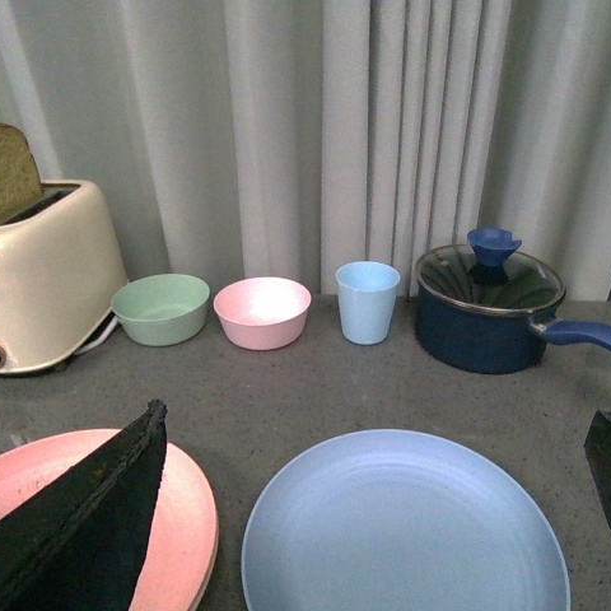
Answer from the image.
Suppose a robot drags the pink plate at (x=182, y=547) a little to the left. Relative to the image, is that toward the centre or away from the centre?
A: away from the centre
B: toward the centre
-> A
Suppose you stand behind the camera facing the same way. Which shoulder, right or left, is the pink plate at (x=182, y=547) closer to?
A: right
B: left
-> B
